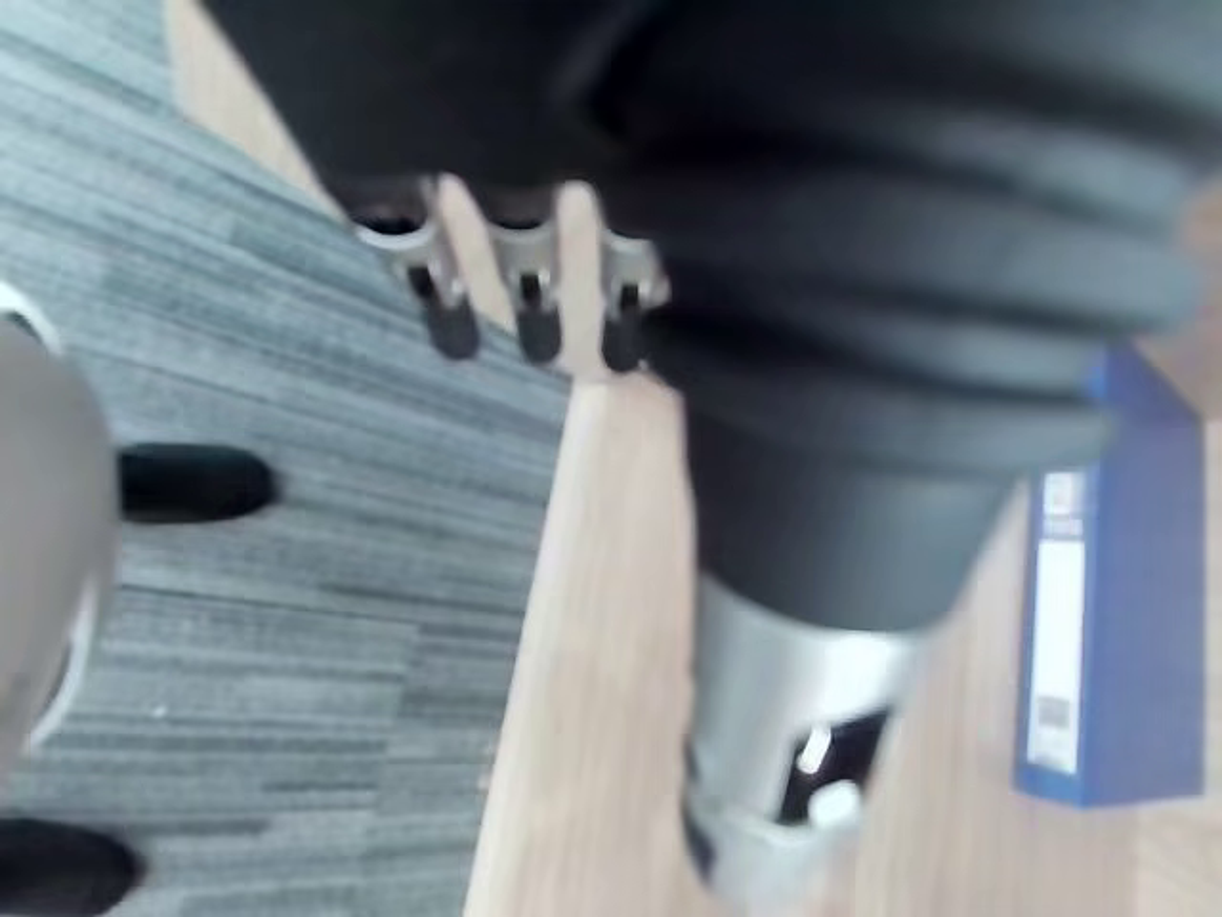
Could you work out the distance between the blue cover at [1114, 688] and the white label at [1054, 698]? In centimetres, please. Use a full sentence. Taking depth into account, the blue cover at [1114, 688] and the white label at [1054, 698] are 4cm apart.
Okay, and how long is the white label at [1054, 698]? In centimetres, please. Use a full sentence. At its longest, the white label at [1054, 698] measures roughly 13cm.
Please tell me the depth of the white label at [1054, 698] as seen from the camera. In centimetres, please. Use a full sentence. The white label at [1054, 698] sits 34cm from the camera.
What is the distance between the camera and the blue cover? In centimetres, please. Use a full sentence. Relative to the camera, the blue cover sits at a depth of 34cm.
